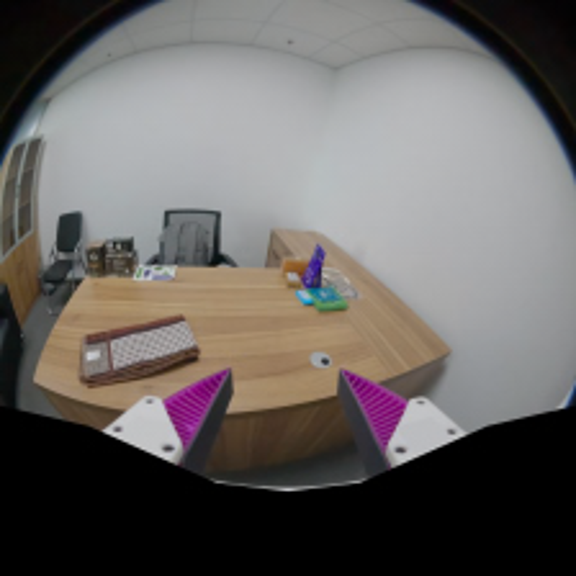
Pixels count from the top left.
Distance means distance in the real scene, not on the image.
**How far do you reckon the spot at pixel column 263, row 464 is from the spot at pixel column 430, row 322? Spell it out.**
one thousand one hundred thirty-four millimetres

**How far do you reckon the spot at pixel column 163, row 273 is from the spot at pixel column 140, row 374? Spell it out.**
five hundred forty-seven millimetres

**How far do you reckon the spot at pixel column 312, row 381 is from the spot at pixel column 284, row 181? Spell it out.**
one thousand eight hundred eighty-seven millimetres

